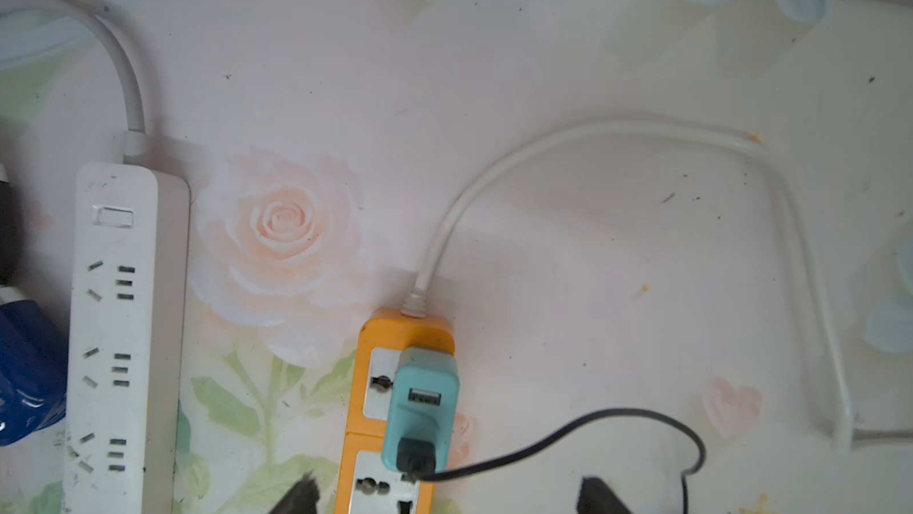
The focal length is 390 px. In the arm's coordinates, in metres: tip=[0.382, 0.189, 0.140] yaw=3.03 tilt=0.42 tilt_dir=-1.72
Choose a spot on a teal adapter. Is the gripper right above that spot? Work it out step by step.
Teal adapter: at (422, 405)
Where the gripper would land: (448, 407)
Error right in the picture ≈ -0.009 m
Error up in the picture ≈ 0.002 m
Picture right, in the arm's axes = (cos(yaw), sin(yaw)) = (cos(3.03), sin(3.03)) = (-0.994, 0.111)
Picture up, in the arm's axes = (-sin(yaw), cos(yaw)) = (-0.111, -0.994)
Move = error right × picture right + error up × picture up = -0.009 × (-0.994, 0.111) + 0.002 × (-0.111, -0.994) = (0.009, -0.003) m
Target = tip + move = (0.382, 0.189) + (0.009, -0.003) = (0.391, 0.186) m
Length of the move = √(0.009² + (-0.003)²) = 0.009 m
Lined up (within 0.02 m)? 0.009 < 0.02, so yes
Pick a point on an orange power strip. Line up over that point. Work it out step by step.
Orange power strip: at (352, 441)
Where the gripper would land: (448, 407)
Error right in the picture ≈ -0.048 m
Error up in the picture ≈ -0.033 m
Picture right, in the arm's axes = (cos(yaw), sin(yaw)) = (cos(3.03), sin(3.03)) = (-0.994, 0.111)
Picture up, in the arm's axes = (-sin(yaw), cos(yaw)) = (-0.111, -0.994)
Move = error right × picture right + error up × picture up = -0.048 × (-0.994, 0.111) + (-0.033) × (-0.111, -0.994) = (0.051, 0.027) m
Target = tip + move = (0.382, 0.189) + (0.051, 0.027) = (0.433, 0.216) m
Length of the move = √(0.051² + 0.027²) = 0.058 m
Lined up before the move (within 0.02 m)? 0.058 ≥ 0.02, so no
